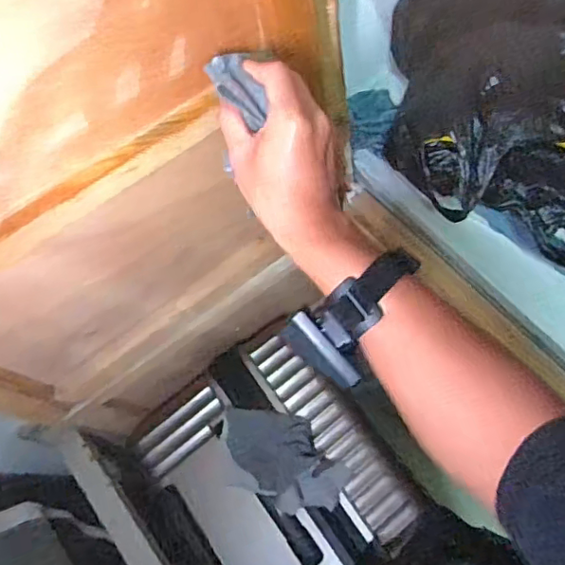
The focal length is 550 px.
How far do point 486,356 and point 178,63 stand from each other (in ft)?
0.97

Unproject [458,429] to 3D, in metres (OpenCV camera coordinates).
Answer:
(0.112, 0.093, 0.350)

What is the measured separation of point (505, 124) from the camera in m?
0.52

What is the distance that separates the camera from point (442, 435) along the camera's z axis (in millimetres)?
356

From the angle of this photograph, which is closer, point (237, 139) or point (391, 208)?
point (237, 139)

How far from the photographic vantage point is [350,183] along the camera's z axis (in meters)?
0.70

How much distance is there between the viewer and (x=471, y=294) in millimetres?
632

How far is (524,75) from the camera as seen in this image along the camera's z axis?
0.51 metres

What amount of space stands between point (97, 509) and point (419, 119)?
1.955 feet

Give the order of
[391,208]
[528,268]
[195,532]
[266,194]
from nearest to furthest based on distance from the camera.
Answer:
[266,194], [528,268], [391,208], [195,532]

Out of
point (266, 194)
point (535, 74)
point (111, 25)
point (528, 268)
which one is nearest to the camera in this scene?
point (111, 25)

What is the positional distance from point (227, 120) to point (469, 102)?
28.3 centimetres

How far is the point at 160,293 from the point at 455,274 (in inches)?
13.28

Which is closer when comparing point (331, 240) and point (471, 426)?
point (471, 426)

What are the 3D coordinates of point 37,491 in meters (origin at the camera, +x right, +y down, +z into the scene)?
(-0.287, 0.244, 0.722)

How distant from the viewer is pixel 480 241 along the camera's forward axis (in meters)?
0.60

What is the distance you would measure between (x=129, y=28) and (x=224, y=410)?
566 millimetres

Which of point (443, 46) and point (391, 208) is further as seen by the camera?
point (391, 208)

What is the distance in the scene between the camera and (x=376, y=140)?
646 millimetres

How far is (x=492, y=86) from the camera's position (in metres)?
0.52

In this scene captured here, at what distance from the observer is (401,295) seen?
1.224 ft

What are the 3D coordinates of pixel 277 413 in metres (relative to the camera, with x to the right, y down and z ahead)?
(-0.004, 0.178, 0.789)

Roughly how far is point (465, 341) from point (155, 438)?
0.54m
